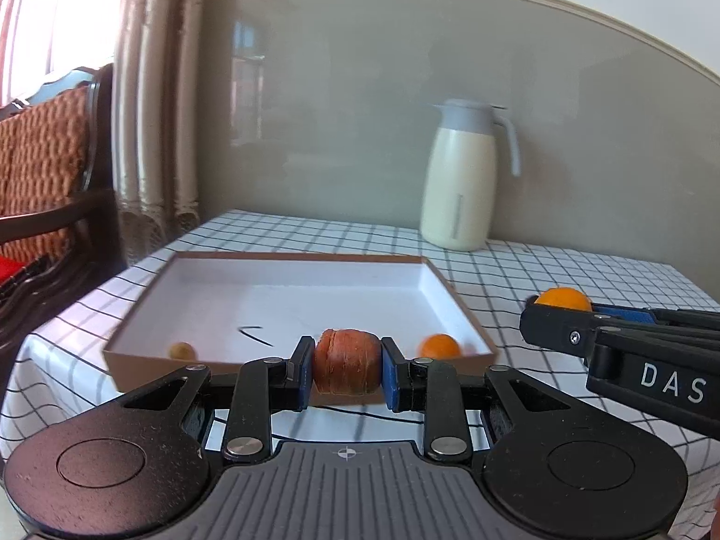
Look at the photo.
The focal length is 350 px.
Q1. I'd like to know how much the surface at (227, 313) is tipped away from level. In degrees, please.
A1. 1 degree

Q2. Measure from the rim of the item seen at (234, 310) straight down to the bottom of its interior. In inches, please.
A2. 1.6 in

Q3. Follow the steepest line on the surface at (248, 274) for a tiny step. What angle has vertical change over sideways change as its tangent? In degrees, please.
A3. 84 degrees

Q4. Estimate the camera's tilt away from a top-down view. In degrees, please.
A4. 66 degrees

